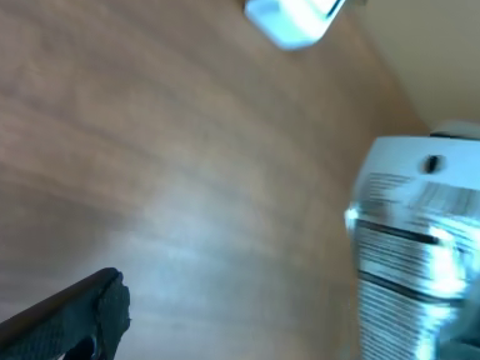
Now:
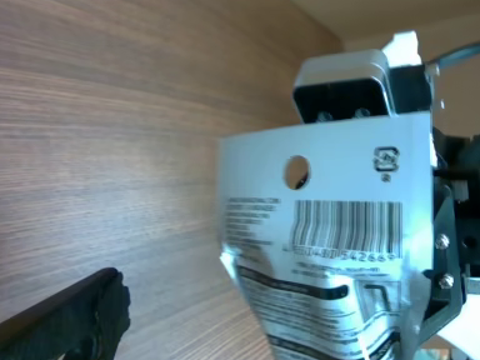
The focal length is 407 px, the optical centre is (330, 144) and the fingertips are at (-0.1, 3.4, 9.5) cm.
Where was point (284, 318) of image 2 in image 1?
[382, 257]
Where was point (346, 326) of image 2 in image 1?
[431, 267]
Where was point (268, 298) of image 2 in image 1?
[377, 241]
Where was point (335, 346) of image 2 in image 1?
[416, 280]
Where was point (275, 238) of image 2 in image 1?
[402, 199]
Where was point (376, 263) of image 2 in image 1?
[471, 228]
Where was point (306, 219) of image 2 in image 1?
[430, 192]
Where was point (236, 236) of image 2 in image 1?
[370, 196]
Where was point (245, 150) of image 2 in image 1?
[395, 146]
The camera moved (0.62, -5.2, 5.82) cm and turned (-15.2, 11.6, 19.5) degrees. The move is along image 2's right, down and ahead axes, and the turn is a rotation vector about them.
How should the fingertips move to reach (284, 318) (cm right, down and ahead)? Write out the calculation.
Match in image 1: (382, 257)
Lens distortion: small
With the camera's turn undone = (382, 257) rotated by (15.2, -11.6, -19.5) degrees = (315, 138)
Disparity in y = 138 − 318 = -180 px
Pixels from centre = 138 − 144 = -6 px
Depth = (focal length × move down − pixels from centre × move ahead) / disparity = (407 × (-5.2) − (-6) × 5.82) / (-180) = (-2116.4 − (-34.92)) / (-180) = -2081.48 / (-180) = 11.6 cm
Right of the camera = (x − centre x) × depth / focal length = (284 − 330) × 11.6 / 407 = -1.3 cm
Down from the camera = (y − centre y) × depth / focal length = (318 − 144) × 11.6 / 407 = 5.0 cm
From the fingertips = (right, down, depth) − fingertips = (-1.3, 5.0, 11.6) − (-0.1, 3.4, 9.5) = (-1.2, 1.6, 2.1) cm
Between the fingers? no
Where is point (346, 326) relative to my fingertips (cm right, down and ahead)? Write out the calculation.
Match in image 1: (431, 267)
Lens distortion: small
With the camera's turn undone = (431, 267) rotated by (15.2, -11.6, -19.5) degrees = (361, 131)
Disparity in y = 131 − 326 = -195 px
Pixels from centre = 131 − 144 = -13 px
Depth = (focal length × move down − pixels from centre × move ahead) / disparity = (407 × (-5.2) − (-13) × 5.82) / (-195) = (-2116.4 − (-75.66)) / (-195) = -2040.74 / (-195) = 10.5 cm
Right of the camera = (x − centre x) × depth / focal length = (346 − 330) × 10.5 / 407 = 0.4 cm
Down from the camera = (y − centre y) × depth / focal length = (326 − 144) × 10.5 / 407 = 4.7 cm
From the fingertips = (right, down, depth) − fingertips = (0.4, 4.7, 10.5) − (-0.1, 3.4, 9.5) = (0.5, 1.3, 1.0) cm
Between the fingers? maybe
